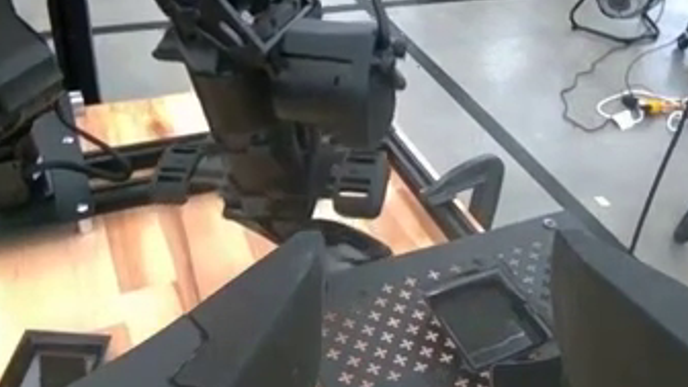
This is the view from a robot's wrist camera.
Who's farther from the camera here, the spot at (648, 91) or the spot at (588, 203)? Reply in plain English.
Between the spot at (648, 91) and the spot at (588, 203), the more distant from the lens is the spot at (648, 91).
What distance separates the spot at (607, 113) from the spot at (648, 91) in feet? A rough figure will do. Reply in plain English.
The Euclidean distance from the spot at (607, 113) to the spot at (648, 91) measures 1 foot.
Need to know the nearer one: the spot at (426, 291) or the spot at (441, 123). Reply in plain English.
Of the spot at (426, 291) and the spot at (441, 123), the shallower in depth is the spot at (426, 291).
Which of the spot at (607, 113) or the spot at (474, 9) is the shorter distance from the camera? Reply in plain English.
Of the spot at (607, 113) and the spot at (474, 9), the one in front from the camera's view is the spot at (607, 113).
